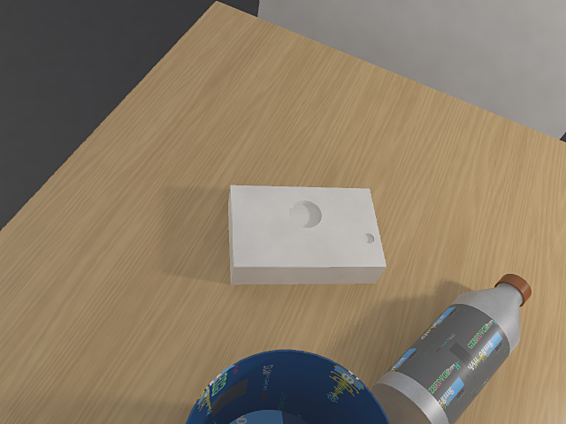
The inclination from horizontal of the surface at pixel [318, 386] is 82°.
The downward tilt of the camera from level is 55°.
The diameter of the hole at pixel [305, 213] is 3.2 cm.
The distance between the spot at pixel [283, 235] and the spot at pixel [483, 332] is 19.1 cm.
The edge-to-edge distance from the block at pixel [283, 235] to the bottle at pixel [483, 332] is 6.3 cm.
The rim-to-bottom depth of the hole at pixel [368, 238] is 0.3 cm.
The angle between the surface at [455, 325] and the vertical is 55°.
